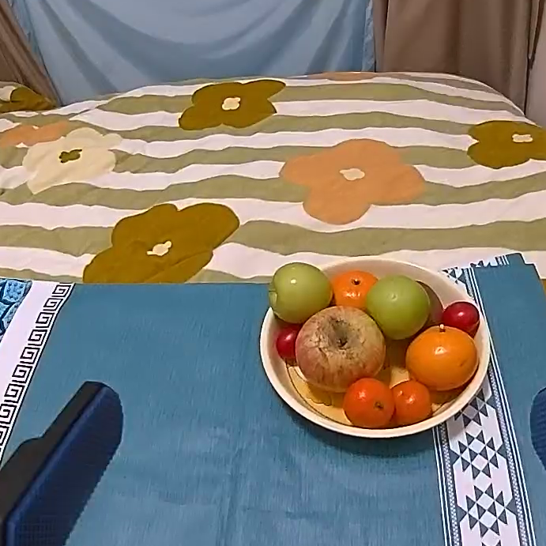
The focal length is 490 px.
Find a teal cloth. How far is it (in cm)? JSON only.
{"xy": [243, 500], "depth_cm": 34.0}
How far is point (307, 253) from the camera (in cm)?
83.9
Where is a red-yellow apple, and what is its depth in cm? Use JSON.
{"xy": [339, 347], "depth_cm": 37.5}
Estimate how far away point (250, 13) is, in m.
1.495
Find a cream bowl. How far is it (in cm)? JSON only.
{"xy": [461, 395], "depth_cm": 38.0}
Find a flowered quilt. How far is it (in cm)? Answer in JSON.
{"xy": [243, 185], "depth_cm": 97.5}
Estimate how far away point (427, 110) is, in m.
1.175
